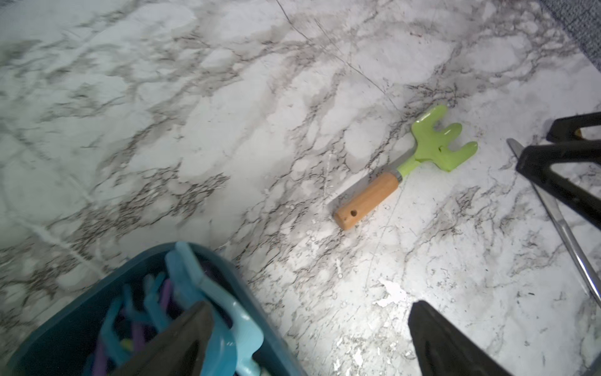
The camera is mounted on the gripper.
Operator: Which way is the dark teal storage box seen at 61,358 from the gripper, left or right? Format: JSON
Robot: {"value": "left"}
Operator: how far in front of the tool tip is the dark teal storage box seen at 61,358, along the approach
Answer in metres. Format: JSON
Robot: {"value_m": 0.025}
